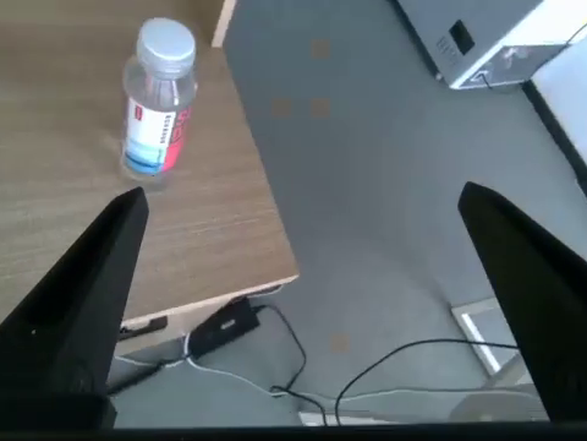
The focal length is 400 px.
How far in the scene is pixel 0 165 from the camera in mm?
374

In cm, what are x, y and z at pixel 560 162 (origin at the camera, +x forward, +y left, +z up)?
(226.5, -146.7, 32.1)

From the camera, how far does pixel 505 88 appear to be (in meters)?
2.25

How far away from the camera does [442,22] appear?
195.5 cm

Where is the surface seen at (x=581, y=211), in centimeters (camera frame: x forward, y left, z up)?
(219.9, -153.1, 4.9)

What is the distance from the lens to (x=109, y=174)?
1.379 feet

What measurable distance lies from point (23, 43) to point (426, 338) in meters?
1.45

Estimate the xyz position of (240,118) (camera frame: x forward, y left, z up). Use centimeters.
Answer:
(52.4, 7.2, 13.6)

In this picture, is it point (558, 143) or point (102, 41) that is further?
point (558, 143)

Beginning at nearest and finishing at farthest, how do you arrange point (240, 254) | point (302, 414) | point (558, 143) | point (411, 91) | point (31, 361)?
point (31, 361), point (240, 254), point (302, 414), point (411, 91), point (558, 143)

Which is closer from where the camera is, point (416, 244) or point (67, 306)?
point (67, 306)

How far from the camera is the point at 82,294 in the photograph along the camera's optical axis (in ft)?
0.26

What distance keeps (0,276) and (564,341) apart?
412mm

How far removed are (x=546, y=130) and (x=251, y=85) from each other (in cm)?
177.5

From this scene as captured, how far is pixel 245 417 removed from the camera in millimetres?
1092

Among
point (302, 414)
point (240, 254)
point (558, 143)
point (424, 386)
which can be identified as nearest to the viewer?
point (240, 254)

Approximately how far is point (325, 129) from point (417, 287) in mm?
698

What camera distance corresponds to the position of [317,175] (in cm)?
148.1

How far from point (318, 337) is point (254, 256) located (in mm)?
888

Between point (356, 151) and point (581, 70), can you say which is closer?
point (356, 151)

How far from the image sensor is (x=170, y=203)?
1.442 ft

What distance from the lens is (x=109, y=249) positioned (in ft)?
0.30

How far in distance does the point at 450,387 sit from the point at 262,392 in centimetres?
73.4
